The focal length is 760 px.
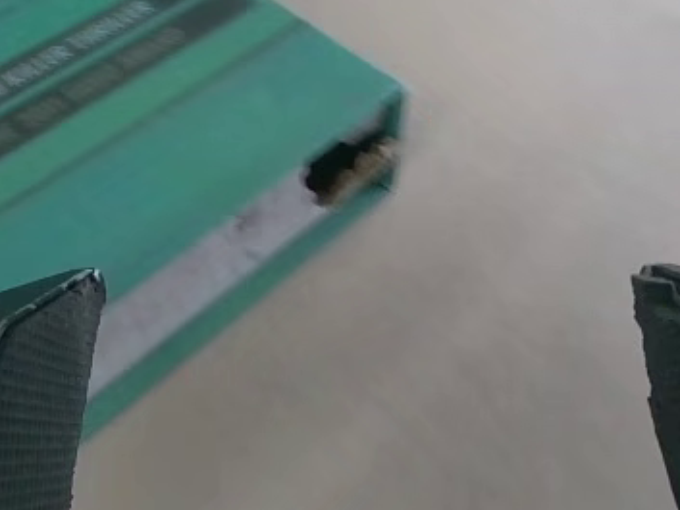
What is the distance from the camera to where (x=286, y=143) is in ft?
0.41

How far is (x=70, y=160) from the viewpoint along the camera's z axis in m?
0.12

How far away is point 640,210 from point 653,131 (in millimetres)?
22

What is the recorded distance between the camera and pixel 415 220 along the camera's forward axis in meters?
0.14

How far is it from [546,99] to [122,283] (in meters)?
0.10

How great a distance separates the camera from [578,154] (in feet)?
0.49

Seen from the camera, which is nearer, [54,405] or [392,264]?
[54,405]

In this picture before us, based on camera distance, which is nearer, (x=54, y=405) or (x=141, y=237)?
(x=54, y=405)

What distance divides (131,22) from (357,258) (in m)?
0.07

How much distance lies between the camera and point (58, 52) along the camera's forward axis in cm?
14.1

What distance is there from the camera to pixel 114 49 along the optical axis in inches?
5.55

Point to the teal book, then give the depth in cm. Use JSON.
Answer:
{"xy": [20, 141], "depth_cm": 12.8}

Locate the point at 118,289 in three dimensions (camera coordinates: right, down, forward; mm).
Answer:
(-33, 5, 110)

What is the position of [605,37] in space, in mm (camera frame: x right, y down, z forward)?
(59, -49, 170)

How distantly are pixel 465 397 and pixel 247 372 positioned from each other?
0.04 meters

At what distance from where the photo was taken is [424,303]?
133 mm

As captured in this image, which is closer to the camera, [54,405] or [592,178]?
[54,405]

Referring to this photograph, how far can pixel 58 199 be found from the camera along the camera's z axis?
120mm
